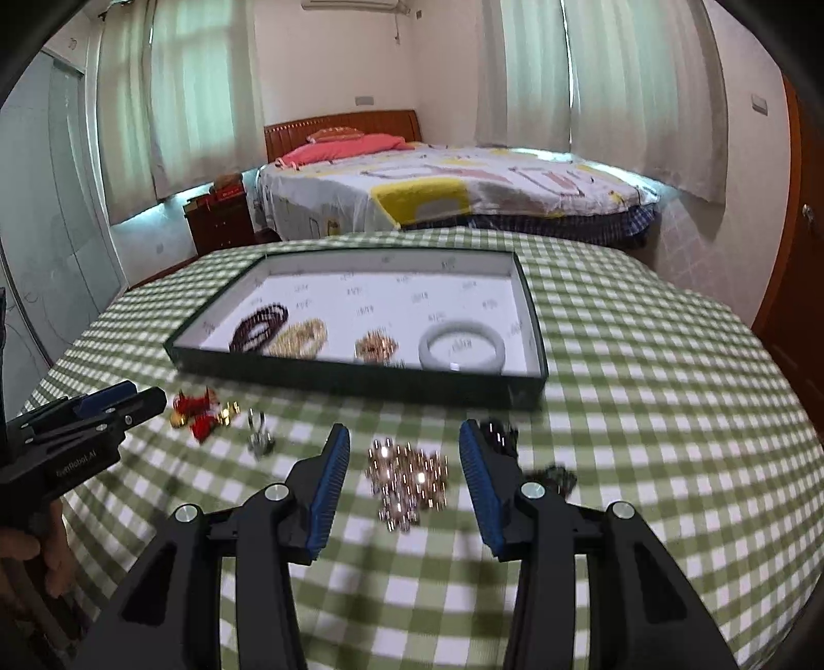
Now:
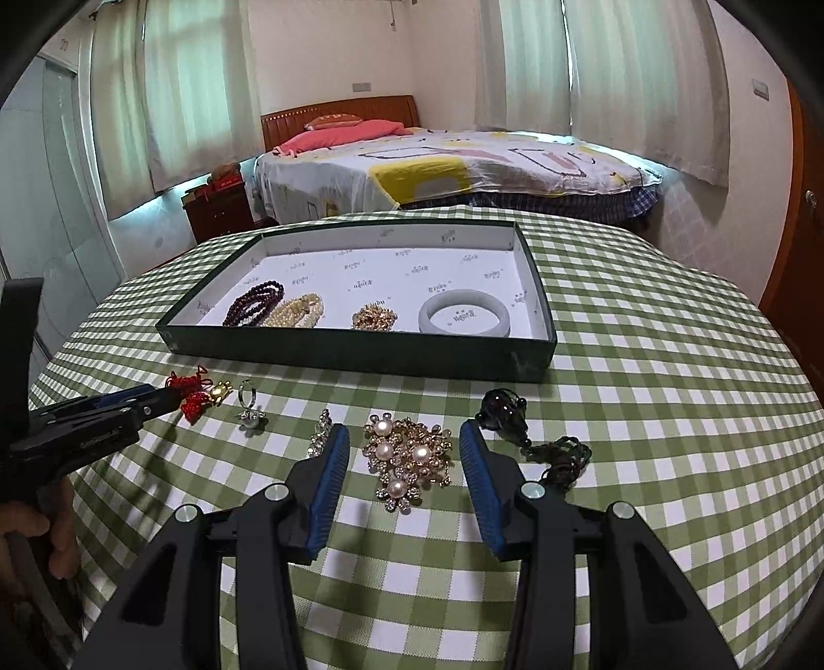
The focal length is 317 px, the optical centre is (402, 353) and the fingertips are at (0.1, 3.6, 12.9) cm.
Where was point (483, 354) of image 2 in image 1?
[479, 383]
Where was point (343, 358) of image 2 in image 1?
[346, 385]
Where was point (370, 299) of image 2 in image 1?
[372, 326]
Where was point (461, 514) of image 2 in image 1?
[456, 532]
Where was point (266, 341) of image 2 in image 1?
[272, 365]
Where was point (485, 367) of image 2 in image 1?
[480, 396]
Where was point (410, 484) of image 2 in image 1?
[410, 506]
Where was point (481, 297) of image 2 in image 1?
[479, 326]
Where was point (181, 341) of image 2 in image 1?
[187, 360]
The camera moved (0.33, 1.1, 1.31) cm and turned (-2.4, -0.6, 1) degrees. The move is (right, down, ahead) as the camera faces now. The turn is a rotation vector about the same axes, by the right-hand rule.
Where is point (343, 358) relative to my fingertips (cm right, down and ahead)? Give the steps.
Match in image 1: (346, 385)
Lens distortion: small
With the camera's turn undone = (346, 385) rotated by (2.4, 0.6, -1) degrees = (350, 373)
Parallax in y = 373 - 358 = 15 px
Pixels from centre = 373 - 353 = 20 px
Depth = (focal length * move down - pixels from centre * move ahead) / parallax = (317 * 1.1 - 20 * 1.31) / 15 = (348.7 - 26.2) / 15 = 322.5 / 15 = 21.5 cm
Right of the camera = (x - centre x) * depth / focal length = (343 - 402) * 21.5 / 317 = -4.0 cm
Down from the camera = (y - centre y) * depth / focal length = (358 - 353) * 21.5 / 317 = 0.3 cm
From the fingertips = (right, down, depth) - fingertips = (-4.0, 0.3, 21.5) - (0.1, 3.6, 12.9) = (-4.1, -3.3, 8.6) cm
Is that point where the fingertips would close? no
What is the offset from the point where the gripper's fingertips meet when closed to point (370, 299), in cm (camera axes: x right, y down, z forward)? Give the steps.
Match in image 1: (372, 326)
Lens distortion: small
With the camera's turn undone = (372, 326) rotated by (2.4, 0.6, -1) degrees = (375, 313)
Parallax in y = 313 - 299 = 14 px
Pixels from centre = 313 - 353 = -40 px
Depth = (focal length * move down - pixels from centre * move ahead) / parallax = (317 * 1.1 - (-40) * 1.31) / 14 = (348.7 - (-52.4)) / 14 = 401.1 / 14 = 28.7 cm
Right of the camera ≈ -3.0 cm
Down from the camera ≈ -5.0 cm
From the fingertips = (right, down, depth) - fingertips = (-3.0, -5.0, 28.7) - (0.1, 3.6, 12.9) = (-3.1, -8.6, 15.8) cm
Is that point where the fingertips would close? no
